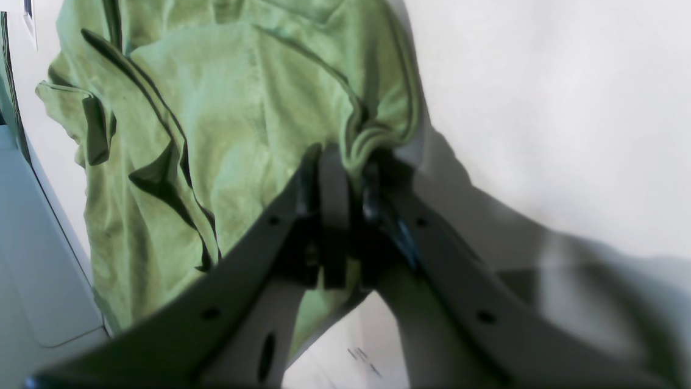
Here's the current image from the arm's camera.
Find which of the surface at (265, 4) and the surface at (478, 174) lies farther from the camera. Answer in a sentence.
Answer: Of the surface at (265, 4) and the surface at (478, 174), the one sitting further away is the surface at (265, 4).
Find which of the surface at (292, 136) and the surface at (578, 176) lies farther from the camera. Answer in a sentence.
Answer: Of the surface at (292, 136) and the surface at (578, 176), the one sitting further away is the surface at (292, 136).
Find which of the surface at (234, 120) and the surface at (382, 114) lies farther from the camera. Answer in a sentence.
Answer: Of the surface at (234, 120) and the surface at (382, 114), the one sitting further away is the surface at (234, 120).
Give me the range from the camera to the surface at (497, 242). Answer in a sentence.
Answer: From the lens, the surface at (497, 242) is about 9.9 centimeters away.
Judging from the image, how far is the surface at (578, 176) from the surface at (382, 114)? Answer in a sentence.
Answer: The surface at (578, 176) and the surface at (382, 114) are 5.4 centimeters apart.
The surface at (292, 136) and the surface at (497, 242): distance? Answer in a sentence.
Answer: The direct distance between the surface at (292, 136) and the surface at (497, 242) works out to 7.8 centimeters.
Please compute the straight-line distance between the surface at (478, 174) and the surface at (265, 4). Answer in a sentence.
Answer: The 3D distance between the surface at (478, 174) and the surface at (265, 4) comes to 9.7 centimeters.
